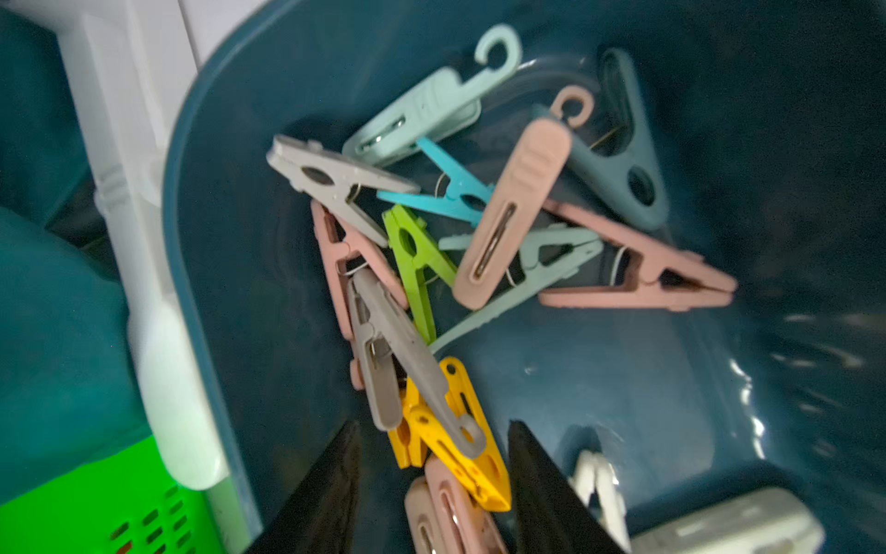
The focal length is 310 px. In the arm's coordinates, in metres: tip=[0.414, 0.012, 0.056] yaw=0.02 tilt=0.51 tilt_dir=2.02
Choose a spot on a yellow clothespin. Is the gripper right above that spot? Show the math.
Yellow clothespin: pixel (493, 482)
Spot straight below the gripper: (440, 428)
Offset right in the image ≈ 0.017 m
Offset up in the image ≈ -0.022 m
Image right, in the arm's axes = (cos(yaw), sin(yaw)) = (cos(0.02), sin(0.02)) = (1.000, 0.020)
Image up, in the arm's axes = (-sin(yaw), cos(yaw)) = (-0.020, 1.000)
Move = offset right * image right + offset up * image up = 0.017 * (1.000, 0.020) + (-0.022) * (-0.020, 1.000) = (0.017, -0.022) m
Target = tip + move = (0.414, 0.012) + (0.017, -0.022) = (0.431, -0.010) m
Distance to move = sqrt(0.017^2 + (-0.022)^2) = 0.028 m
Lined up (within 0.02 m)? 0.028 >= 0.02, so no
